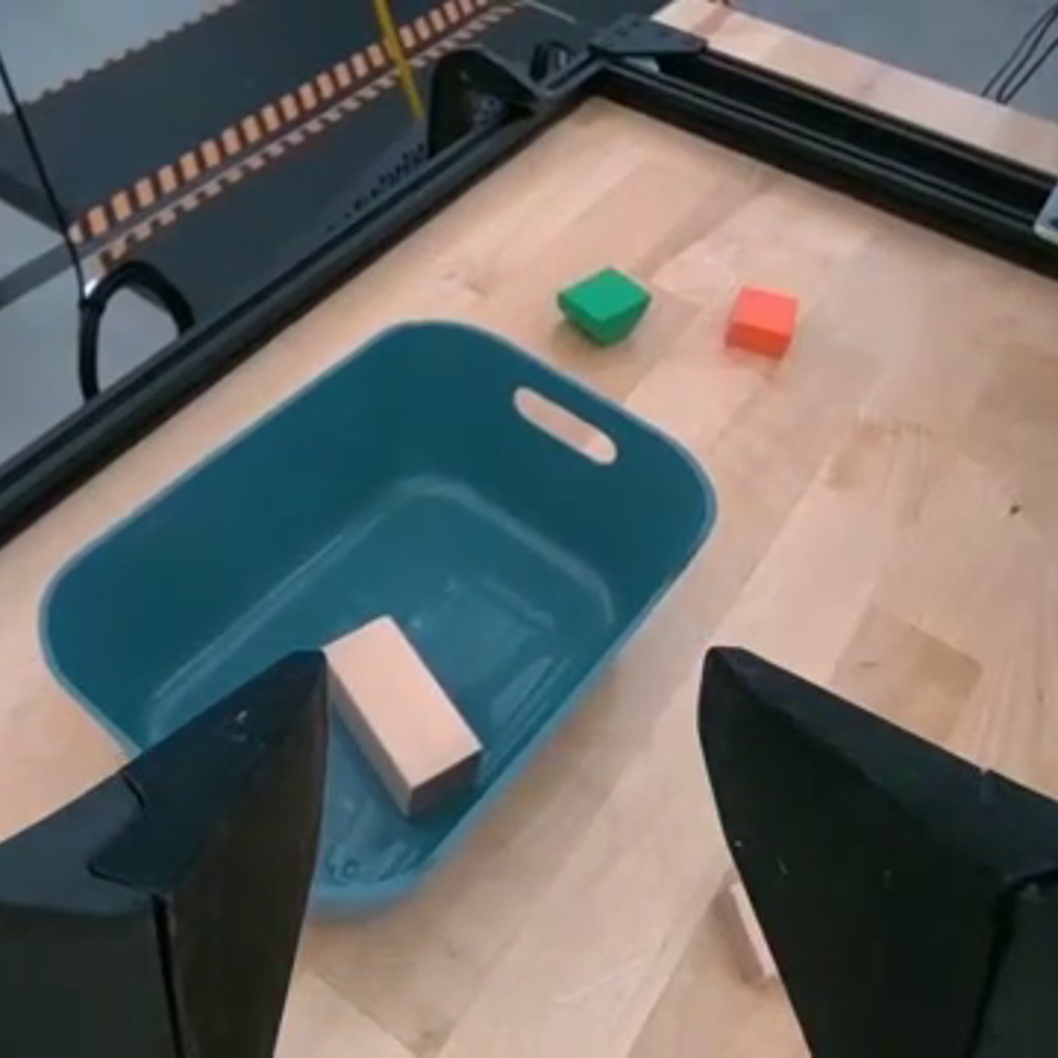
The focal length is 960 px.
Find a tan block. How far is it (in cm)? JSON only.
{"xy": [398, 715], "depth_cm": 32.5}
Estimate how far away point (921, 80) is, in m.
0.671
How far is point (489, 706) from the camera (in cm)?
36.1
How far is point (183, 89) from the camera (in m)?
2.300
